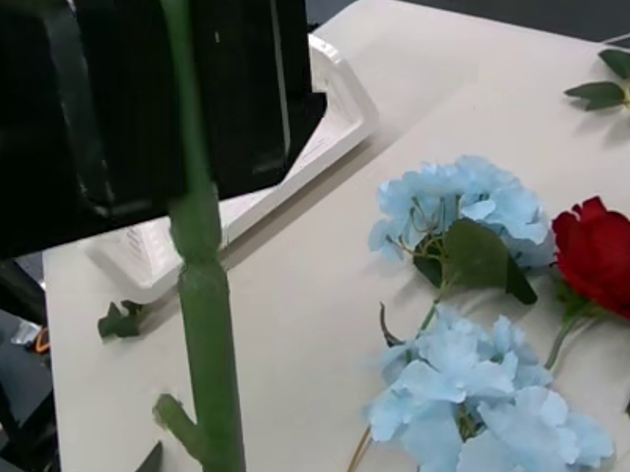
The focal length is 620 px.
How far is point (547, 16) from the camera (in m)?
2.23
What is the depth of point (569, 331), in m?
0.45
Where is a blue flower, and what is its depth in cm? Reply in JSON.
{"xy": [469, 414], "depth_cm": 35.5}
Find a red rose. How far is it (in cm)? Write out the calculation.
Location: (611, 261)
Opposite edges: (591, 299), (627, 219)
Size in pixels = √((627 − 591)² + (299 − 219)²) = 88 px
Actual size ≈ 6.2 cm
Distance = focal length × actual size / size in pixels = 620 × 6.2 / 88 = 43.7 cm
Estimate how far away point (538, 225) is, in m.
0.47
